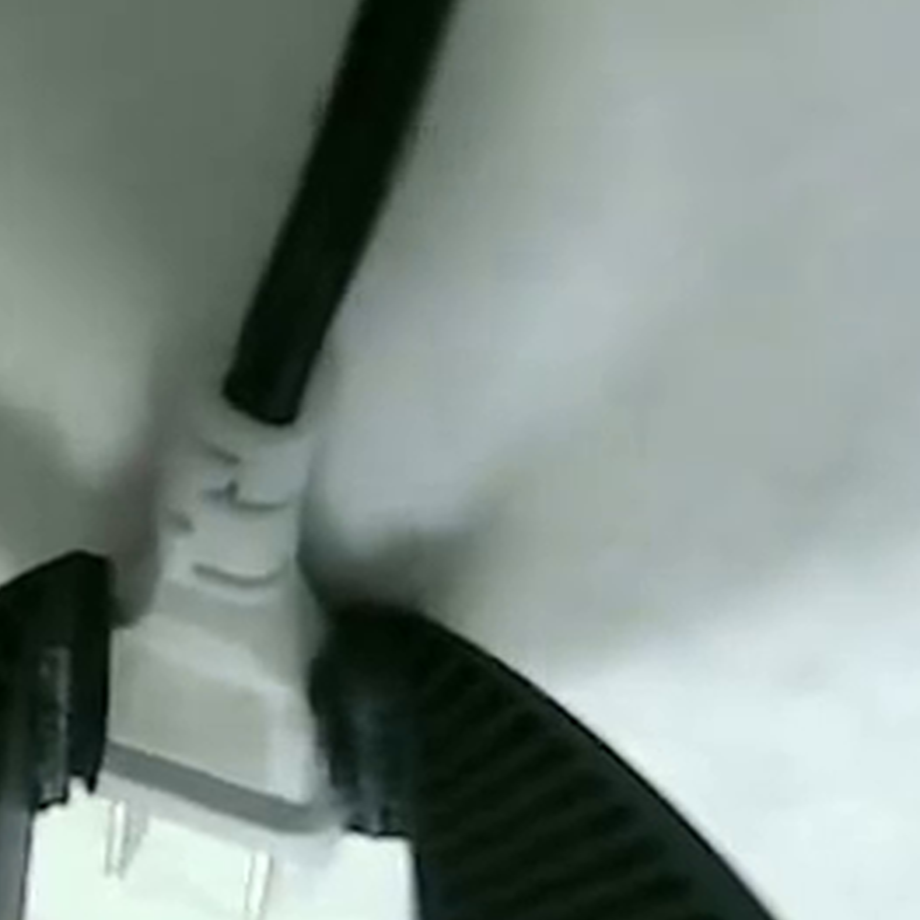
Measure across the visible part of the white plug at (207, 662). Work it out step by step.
True size ≈ 1.6 cm
Endpoints: (112, 670), (314, 655)
Size in the image = √((314 - 112)² + (670 - 655)²) = 203 px
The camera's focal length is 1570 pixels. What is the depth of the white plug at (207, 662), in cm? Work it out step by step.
Depth = focal length × true size / size in the image = 1570 × 1.6 / 203 = 12.4 cm
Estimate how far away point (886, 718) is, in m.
0.108
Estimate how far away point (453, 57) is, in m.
0.086
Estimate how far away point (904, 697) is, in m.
0.107
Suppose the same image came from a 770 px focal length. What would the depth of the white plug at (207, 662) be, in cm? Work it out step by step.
Depth = focal length × true size / size in the image = 770 × 1.6 / 203 = 6.1 cm
